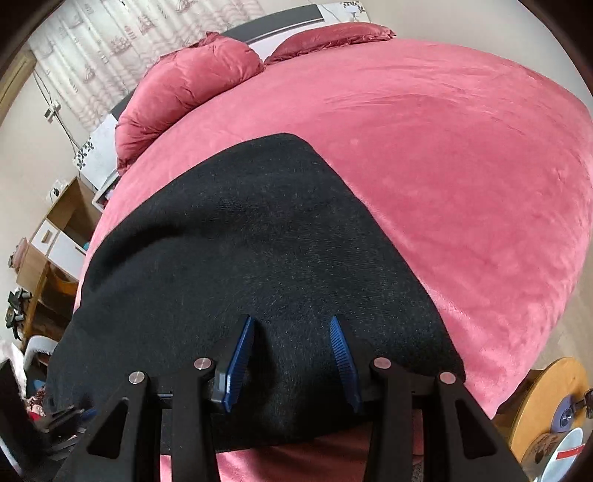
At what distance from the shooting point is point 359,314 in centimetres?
11.2

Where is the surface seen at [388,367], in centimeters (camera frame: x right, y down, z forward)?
(3.4, 3.9, 6.8)

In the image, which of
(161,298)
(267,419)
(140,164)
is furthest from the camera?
(140,164)

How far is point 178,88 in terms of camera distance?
711 mm

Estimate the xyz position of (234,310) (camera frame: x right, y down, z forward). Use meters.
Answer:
(-0.035, 0.033, 0.134)

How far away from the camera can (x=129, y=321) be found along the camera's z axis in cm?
16.2

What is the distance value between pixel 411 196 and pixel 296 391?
6.57 inches

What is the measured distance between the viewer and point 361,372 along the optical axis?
69mm

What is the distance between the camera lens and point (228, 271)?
0.500 ft

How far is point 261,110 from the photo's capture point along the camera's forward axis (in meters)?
0.395

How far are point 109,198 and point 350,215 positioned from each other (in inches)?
76.31

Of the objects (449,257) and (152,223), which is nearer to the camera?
(449,257)

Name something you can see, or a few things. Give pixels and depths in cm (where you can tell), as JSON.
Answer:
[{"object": "round wooden table", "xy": [548, 400]}, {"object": "garment", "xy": [259, 241], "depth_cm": 15.7}]

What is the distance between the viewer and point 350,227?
0.465 feet

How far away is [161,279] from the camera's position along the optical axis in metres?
0.171

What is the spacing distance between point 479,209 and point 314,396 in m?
0.185

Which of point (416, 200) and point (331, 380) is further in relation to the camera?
point (416, 200)

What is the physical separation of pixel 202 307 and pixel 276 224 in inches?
3.03
